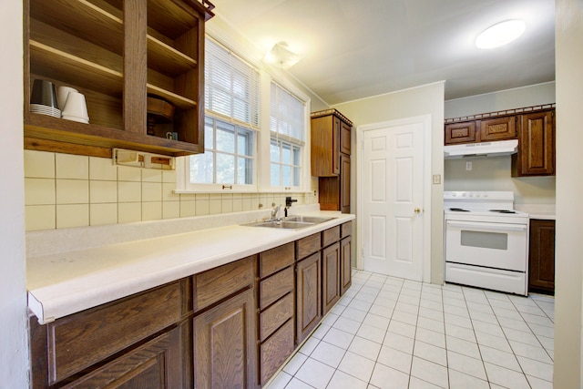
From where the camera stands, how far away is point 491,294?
2.59 meters

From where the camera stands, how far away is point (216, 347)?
100cm

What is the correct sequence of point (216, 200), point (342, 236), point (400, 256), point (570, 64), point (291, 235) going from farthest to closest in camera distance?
1. point (400, 256)
2. point (342, 236)
3. point (216, 200)
4. point (291, 235)
5. point (570, 64)

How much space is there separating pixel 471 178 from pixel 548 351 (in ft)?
7.45

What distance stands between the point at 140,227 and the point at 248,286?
0.69 meters

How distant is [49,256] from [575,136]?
212 cm

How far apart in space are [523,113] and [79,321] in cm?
420

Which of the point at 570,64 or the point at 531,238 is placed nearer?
the point at 570,64

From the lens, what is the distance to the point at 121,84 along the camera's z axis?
1.00m

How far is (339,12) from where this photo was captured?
5.67 feet

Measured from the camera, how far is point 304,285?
1.67m

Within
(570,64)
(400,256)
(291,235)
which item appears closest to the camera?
(570,64)

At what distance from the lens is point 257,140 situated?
219cm

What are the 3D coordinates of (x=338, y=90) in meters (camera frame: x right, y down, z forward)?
(0.64, -1.41, 3.09)

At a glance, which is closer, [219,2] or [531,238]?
[219,2]

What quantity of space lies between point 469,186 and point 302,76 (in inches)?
112

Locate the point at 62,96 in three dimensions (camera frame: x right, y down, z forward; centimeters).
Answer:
(-90, -39, 89)

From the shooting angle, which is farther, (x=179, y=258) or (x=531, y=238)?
(x=531, y=238)

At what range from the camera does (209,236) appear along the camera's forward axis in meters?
1.42

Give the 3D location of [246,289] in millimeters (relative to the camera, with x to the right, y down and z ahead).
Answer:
(-231, 484, 1160)

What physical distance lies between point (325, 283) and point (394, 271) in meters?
1.62

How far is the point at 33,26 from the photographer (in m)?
0.94

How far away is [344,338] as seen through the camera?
1.84 metres
